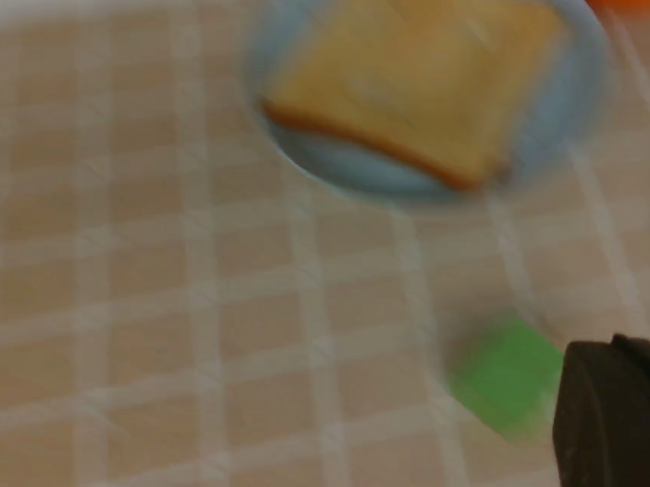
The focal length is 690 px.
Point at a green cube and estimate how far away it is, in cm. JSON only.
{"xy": [505, 377], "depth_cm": 28.8}
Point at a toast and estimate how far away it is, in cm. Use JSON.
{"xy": [414, 68], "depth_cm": 37.8}
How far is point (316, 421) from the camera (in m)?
0.307
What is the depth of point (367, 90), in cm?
36.9
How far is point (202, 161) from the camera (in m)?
0.373
